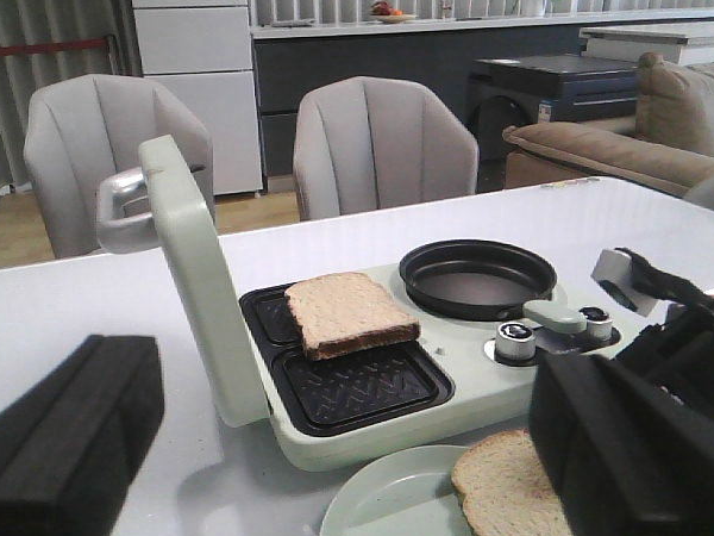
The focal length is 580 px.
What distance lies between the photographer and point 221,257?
335 millimetres

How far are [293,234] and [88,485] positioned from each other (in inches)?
34.20

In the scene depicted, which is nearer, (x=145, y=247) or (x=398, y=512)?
(x=145, y=247)

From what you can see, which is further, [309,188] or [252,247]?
[309,188]

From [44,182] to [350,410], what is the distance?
132.0 centimetres

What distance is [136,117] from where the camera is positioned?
5.399ft

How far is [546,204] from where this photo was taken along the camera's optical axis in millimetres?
1047

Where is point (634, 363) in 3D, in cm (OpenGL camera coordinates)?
(16.8, -5.8, -36.0)

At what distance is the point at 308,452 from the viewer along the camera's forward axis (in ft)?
1.391

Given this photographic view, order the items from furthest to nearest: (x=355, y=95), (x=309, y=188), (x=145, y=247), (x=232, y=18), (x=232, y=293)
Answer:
(x=232, y=18) > (x=355, y=95) > (x=309, y=188) > (x=145, y=247) > (x=232, y=293)

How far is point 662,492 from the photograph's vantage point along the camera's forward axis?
0.077m

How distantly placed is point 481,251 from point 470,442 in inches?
10.16

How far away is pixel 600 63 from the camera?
7.558ft

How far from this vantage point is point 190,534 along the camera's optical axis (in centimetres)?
42.4

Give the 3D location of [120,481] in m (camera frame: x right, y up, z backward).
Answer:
(-0.034, -0.031, -0.085)

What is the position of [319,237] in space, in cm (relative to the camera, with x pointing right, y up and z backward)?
(-6.0, 4.8, -92.5)

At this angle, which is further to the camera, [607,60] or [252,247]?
[607,60]

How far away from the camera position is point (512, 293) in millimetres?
620

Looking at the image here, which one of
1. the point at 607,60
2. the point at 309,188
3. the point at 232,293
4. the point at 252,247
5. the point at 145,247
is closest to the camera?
the point at 232,293

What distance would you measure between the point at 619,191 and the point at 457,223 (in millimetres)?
361

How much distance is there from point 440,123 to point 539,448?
4.665 feet

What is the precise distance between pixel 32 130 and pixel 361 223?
999 mm

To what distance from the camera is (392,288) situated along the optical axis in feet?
2.068
